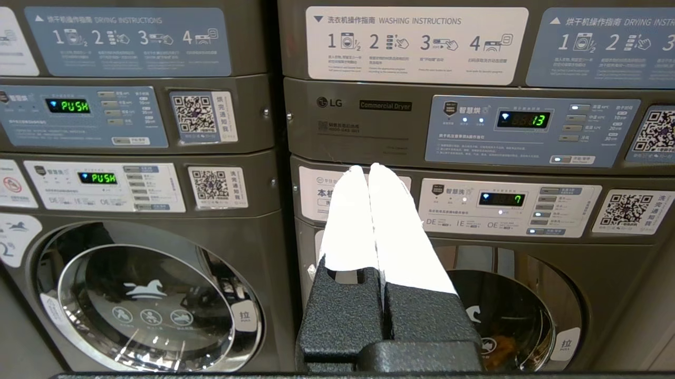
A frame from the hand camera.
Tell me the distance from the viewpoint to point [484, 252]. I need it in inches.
25 in

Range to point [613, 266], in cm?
64 cm

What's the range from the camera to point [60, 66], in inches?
21 in

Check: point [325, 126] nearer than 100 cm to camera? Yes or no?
yes

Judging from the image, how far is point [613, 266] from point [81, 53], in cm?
98 cm

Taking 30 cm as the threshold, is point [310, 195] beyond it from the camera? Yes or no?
yes

